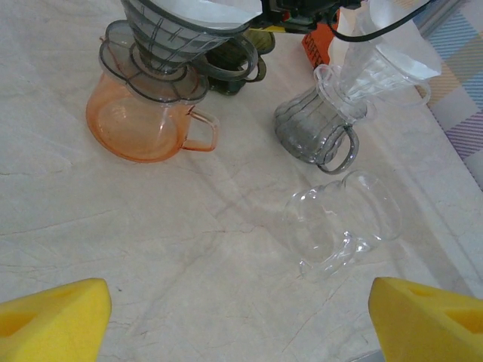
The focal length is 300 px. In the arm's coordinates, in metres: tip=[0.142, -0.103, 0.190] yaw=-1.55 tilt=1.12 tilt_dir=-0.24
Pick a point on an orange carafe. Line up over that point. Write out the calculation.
Orange carafe: pixel (147, 128)
Spot straight below the gripper: (129, 346)
Error right in the picture ≈ -0.022 m, ignoring height (the point only appears right of the landing spot because of the viewpoint)
Error up in the picture ≈ 0.205 m
Picture right, in the arm's axes = (cos(yaw), sin(yaw)) = (cos(-1.55), sin(-1.55)) = (0.021, -1.000)
Picture up, in the arm's axes = (-sin(yaw), cos(yaw)) = (1.000, 0.021)
Move = error right * picture right + error up * picture up = -0.022 * (0.021, -1.000) + 0.205 * (1.000, 0.021) = (0.205, 0.026) m
Goal = tip + move = (0.142, -0.103) + (0.205, 0.026) = (0.347, -0.077) m
Distance to move = sqrt(0.205^2 + 0.026^2) = 0.207 m
Lined up already (within 0.02 m)? 0.207 >= 0.02, so no
